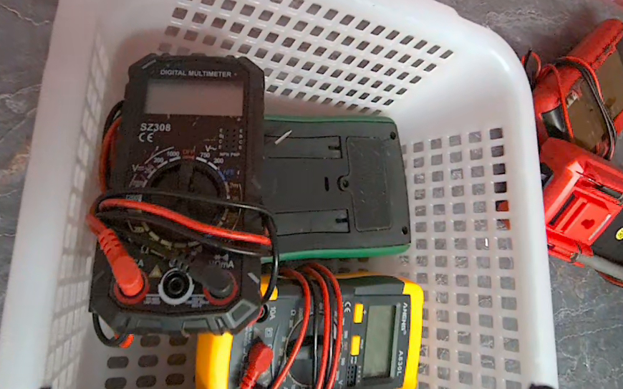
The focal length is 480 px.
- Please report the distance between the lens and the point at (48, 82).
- Its depth is about 16.0 centimeters.
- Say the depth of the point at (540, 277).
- That's 28.1 centimeters.
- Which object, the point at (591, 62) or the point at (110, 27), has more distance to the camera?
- The point at (591, 62), it's more distant.
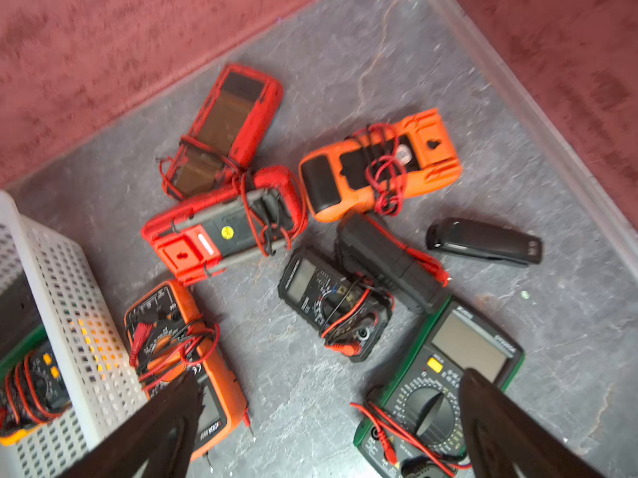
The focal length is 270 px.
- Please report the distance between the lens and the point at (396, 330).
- Its depth is about 30.0 centimeters.
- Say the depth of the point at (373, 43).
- That's 36.4 centimeters.
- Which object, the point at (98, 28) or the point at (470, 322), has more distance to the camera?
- The point at (98, 28), it's more distant.
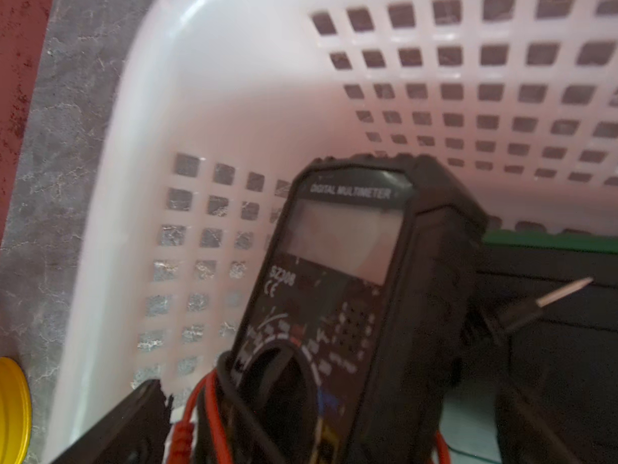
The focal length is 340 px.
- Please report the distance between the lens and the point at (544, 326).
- Its depth is about 10.1 centimeters.
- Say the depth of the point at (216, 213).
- That's 11.5 centimeters.
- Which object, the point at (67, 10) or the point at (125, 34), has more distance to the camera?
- The point at (67, 10), it's more distant.
